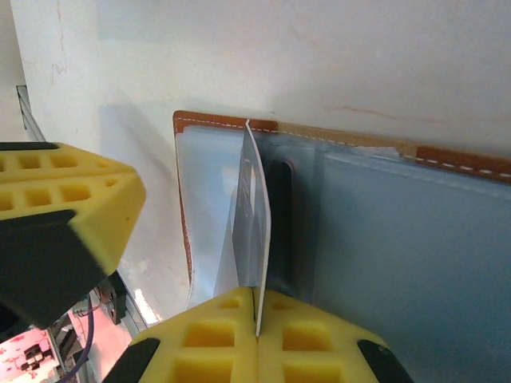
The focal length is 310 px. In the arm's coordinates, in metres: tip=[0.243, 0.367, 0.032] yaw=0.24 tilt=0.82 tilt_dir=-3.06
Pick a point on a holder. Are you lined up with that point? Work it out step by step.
Holder: pixel (223, 120)
Going straight down, the gripper lands at: (295, 280)
Gap right in the image ≈ -0.041 m
Gap up in the image ≈ 0.048 m
Image right, in the arm's axes = (cos(yaw), sin(yaw)) = (cos(0.24), sin(0.24)) = (0.971, 0.238)
Image up, in the arm's axes = (-sin(yaw), cos(yaw)) = (-0.238, 0.971)
Move = gap right × image right + gap up × image up = -0.041 × (0.971, 0.238) + 0.048 × (-0.238, 0.971) = (-0.051, 0.037) m
New position = tip + move = (0.243, 0.367) + (-0.051, 0.037) = (0.192, 0.404) m
Distance to move = √((-0.051)² + 0.037²) = 0.063 m
Lined up (within 0.02 m)? 0.063 ≥ 0.02, so no
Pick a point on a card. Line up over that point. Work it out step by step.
Card: pixel (254, 216)
Going straight down, the gripper lands at: (295, 280)
Gap right in the image ≈ -0.006 m
Gap up in the image ≈ 0.026 m
Image right, in the arm's axes = (cos(yaw), sin(yaw)) = (cos(0.24), sin(0.24)) = (0.971, 0.238)
Image up, in the arm's axes = (-sin(yaw), cos(yaw)) = (-0.238, 0.971)
Move = gap right × image right + gap up × image up = -0.006 × (0.971, 0.238) + 0.026 × (-0.238, 0.971) = (-0.012, 0.024) m
New position = tip + move = (0.243, 0.367) + (-0.012, 0.024) = (0.231, 0.391) m
Distance to move = √((-0.012)² + 0.024²) = 0.027 m
Lined up already (within 0.02 m)? 0.027 ≥ 0.02, so no
